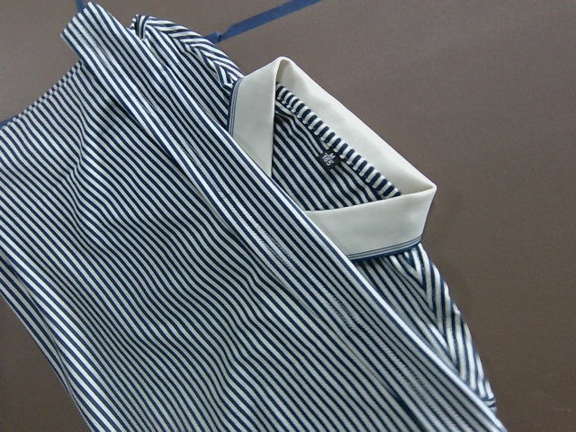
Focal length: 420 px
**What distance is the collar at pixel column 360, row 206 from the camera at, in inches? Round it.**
11

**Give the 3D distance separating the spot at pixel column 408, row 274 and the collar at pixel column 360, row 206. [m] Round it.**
0.06

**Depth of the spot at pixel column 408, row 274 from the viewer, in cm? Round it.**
28

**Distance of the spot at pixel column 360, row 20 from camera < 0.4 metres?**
yes

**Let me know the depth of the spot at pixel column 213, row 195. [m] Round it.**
0.31

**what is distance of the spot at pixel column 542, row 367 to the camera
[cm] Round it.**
28

